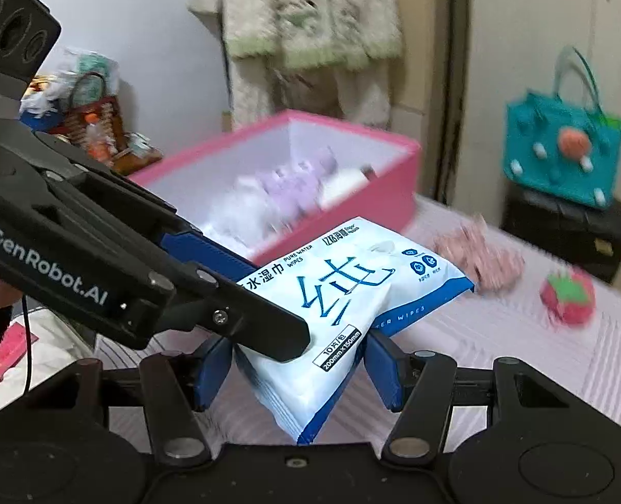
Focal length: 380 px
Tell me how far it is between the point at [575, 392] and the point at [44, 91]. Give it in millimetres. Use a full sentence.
The distance separating the point at [575, 392] and the point at [44, 91] is roughly 1310 mm.
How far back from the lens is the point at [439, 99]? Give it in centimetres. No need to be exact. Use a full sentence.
In camera coordinates, the point at [439, 99] has a depth of 120 cm.
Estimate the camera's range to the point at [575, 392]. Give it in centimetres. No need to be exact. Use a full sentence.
The distance between the lens and the point at [575, 392] is 26 cm.
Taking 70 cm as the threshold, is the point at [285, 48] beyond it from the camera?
yes
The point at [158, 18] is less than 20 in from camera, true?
no
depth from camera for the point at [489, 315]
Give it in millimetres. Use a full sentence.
The camera sees the point at [489, 315] at a depth of 347 mm.
